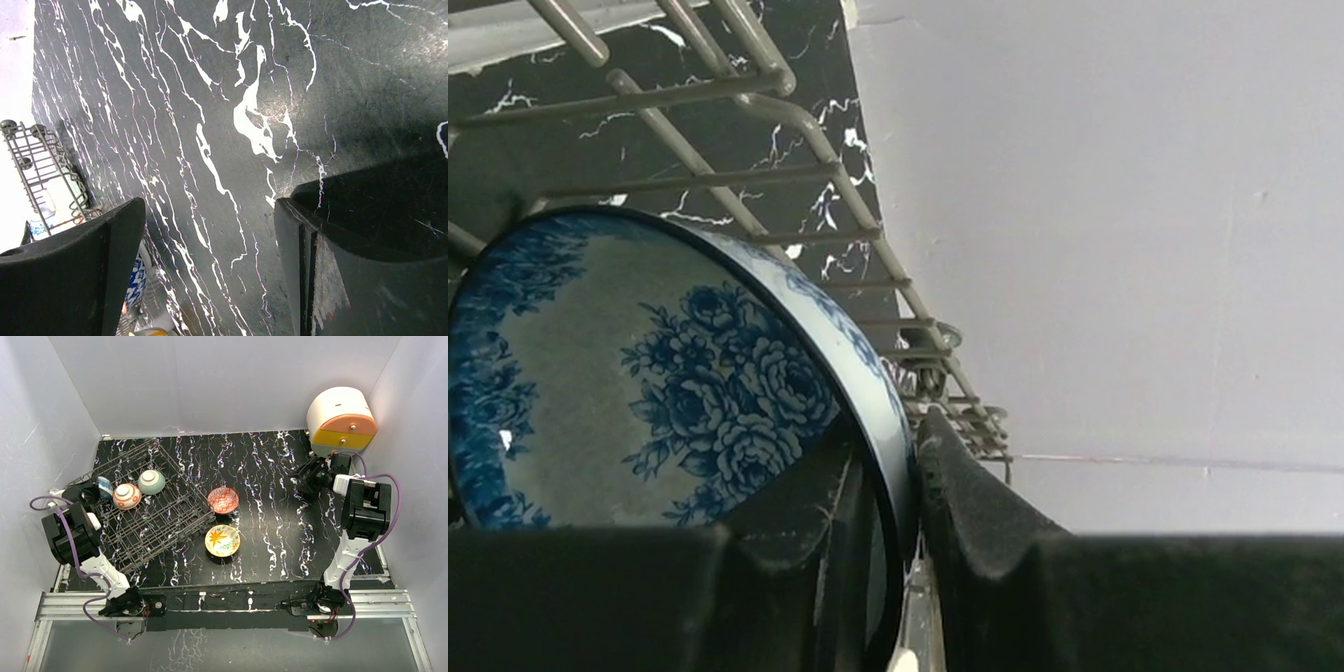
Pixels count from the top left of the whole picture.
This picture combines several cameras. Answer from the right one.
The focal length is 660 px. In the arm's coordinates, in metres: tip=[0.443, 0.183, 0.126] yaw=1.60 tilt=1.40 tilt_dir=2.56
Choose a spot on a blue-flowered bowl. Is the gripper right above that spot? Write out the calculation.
Blue-flowered bowl: at (665, 375)
Spot straight below the gripper: (522, 411)
Error right in the picture ≈ -0.012 m (as if seen from straight overhead; perspective puts the point's pixel right of the landing spot)
Error up in the picture ≈ 0.009 m
Picture right, in the arm's axes = (cos(yaw), sin(yaw)) = (cos(1.60), sin(1.60)) = (-0.029, 1.000)
Picture up, in the arm's axes = (-sin(yaw), cos(yaw)) = (-1.000, -0.029)
Move = error right × picture right + error up × picture up = -0.012 × (-0.029, 1.000) + 0.009 × (-1.000, -0.029) = (-0.009, -0.012) m
New position = tip + move = (0.443, 0.183) + (-0.009, -0.012) = (0.434, 0.171) m
Distance to move = √((-0.009)² + (-0.012)²) = 0.015 m
Lined up (within 0.02 m)? 0.015 < 0.02, so yes
